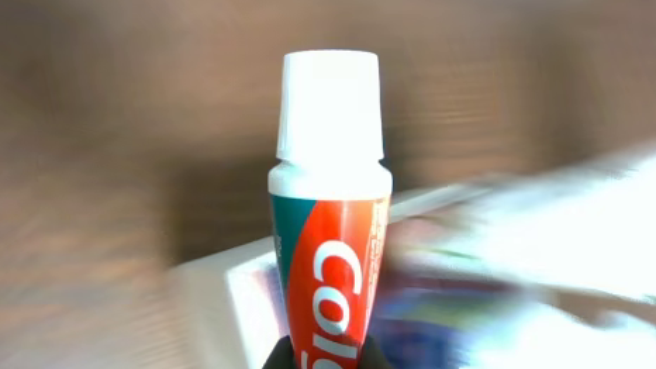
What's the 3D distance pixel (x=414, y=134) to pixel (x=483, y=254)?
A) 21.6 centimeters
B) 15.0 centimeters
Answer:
B
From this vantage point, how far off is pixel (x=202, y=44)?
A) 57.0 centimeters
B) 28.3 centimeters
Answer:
B
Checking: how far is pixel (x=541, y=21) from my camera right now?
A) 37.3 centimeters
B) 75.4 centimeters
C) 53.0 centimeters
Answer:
C
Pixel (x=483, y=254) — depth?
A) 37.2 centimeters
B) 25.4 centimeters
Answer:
B
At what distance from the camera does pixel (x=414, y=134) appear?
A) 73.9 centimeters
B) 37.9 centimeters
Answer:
B
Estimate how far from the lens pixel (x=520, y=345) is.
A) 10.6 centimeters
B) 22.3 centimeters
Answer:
B
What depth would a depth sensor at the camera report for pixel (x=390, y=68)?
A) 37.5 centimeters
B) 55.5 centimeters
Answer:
A
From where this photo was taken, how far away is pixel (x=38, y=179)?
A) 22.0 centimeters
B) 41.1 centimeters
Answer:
A
